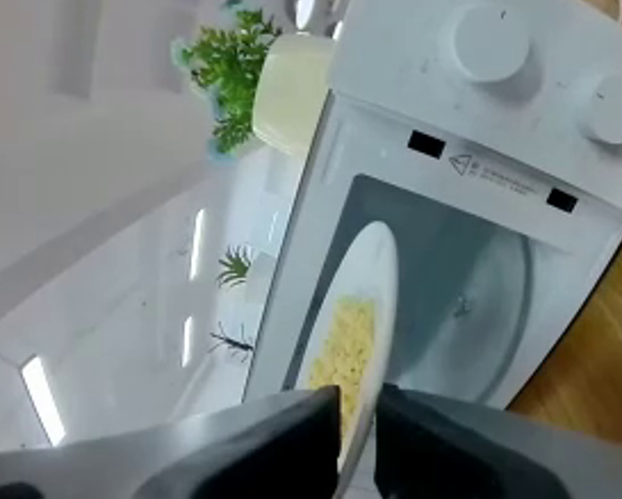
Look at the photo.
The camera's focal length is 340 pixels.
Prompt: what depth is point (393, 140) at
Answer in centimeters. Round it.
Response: 20 cm

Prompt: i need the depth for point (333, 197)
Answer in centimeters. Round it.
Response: 22 cm

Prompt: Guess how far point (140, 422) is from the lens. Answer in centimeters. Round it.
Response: 504 cm

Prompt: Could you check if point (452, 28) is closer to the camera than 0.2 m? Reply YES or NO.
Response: YES

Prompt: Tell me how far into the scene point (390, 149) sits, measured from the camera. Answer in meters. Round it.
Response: 0.20 m

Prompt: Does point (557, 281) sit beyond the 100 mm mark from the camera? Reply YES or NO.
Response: YES

